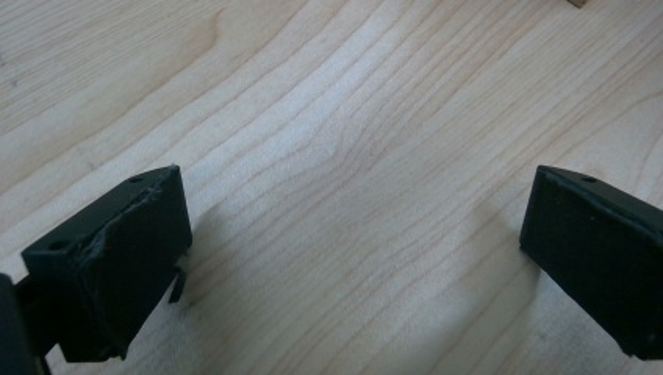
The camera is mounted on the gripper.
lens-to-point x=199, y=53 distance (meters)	0.120
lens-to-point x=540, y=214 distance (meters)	0.079
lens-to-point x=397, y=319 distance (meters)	0.087
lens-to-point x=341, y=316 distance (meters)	0.087
